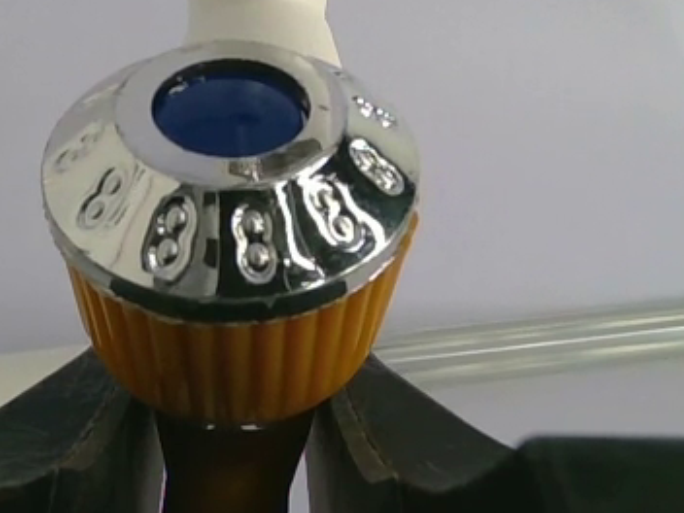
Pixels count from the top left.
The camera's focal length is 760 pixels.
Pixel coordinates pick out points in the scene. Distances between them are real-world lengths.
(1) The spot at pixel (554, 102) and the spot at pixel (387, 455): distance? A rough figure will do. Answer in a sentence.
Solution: I'd say 47 centimeters.
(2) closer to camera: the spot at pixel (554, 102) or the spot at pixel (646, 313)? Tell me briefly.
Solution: The spot at pixel (554, 102).
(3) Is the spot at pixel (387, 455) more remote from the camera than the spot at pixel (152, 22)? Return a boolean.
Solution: false
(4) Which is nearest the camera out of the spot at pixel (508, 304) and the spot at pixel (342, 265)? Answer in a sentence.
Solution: The closer one is the spot at pixel (342, 265).
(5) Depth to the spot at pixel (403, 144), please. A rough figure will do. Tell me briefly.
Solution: About 9 centimeters.
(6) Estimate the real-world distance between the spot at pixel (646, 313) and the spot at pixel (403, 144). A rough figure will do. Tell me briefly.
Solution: 57 centimeters or so.
